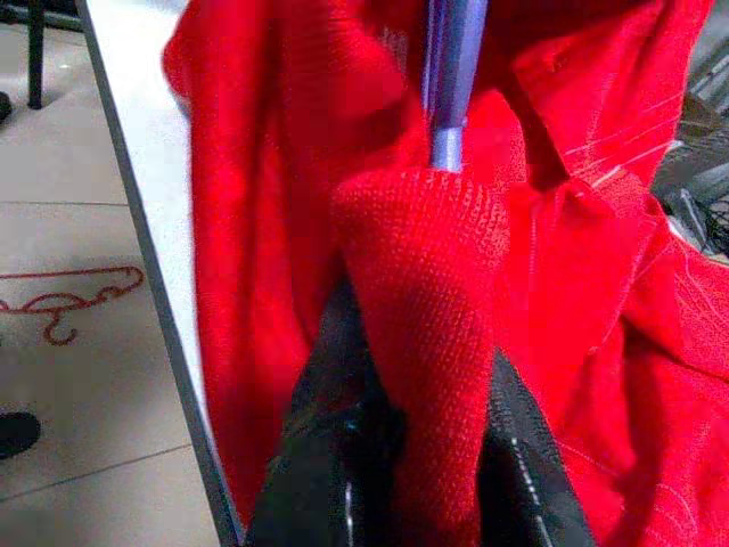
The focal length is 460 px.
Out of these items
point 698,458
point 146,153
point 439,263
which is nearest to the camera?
point 439,263

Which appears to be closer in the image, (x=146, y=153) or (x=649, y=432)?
(x=649, y=432)

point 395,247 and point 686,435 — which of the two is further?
point 686,435

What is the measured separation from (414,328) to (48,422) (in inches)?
36.66

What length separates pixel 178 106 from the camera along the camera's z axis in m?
0.27

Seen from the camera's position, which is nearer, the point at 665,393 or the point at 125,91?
the point at 665,393

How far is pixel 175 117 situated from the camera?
0.872 ft

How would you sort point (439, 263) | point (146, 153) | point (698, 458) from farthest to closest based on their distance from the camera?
1. point (146, 153)
2. point (698, 458)
3. point (439, 263)

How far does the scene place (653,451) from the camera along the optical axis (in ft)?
0.50

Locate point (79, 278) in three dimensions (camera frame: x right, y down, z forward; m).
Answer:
(-0.558, 0.017, 0.906)

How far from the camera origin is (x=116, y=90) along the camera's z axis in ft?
0.85

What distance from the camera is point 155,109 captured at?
263mm

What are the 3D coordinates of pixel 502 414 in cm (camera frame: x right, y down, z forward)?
(1.9, 1.9, 6.1)

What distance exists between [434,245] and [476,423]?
2.2 centimetres

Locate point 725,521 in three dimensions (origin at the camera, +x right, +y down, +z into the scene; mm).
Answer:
(113, 78, 144)

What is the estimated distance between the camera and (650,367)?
0.558 ft

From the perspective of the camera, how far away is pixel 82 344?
33.54 inches

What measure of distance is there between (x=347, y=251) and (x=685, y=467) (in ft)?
0.50

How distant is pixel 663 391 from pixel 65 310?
0.97 meters

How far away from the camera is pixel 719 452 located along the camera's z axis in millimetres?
158

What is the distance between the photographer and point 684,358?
0.17 meters

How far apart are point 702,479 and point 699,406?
0.03m

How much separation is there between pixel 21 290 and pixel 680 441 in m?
1.02
